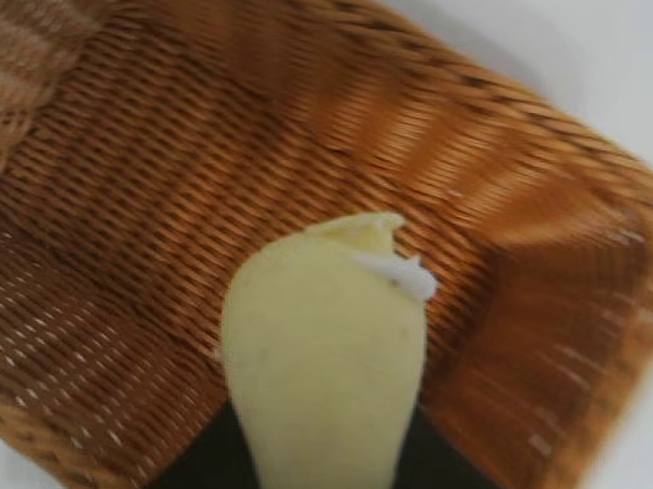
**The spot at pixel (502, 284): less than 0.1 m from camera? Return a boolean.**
false

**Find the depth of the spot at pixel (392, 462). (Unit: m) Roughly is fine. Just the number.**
0.08

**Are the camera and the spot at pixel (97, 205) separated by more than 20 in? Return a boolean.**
false

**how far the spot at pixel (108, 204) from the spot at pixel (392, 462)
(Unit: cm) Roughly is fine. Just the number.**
23

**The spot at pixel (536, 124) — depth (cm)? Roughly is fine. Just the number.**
20

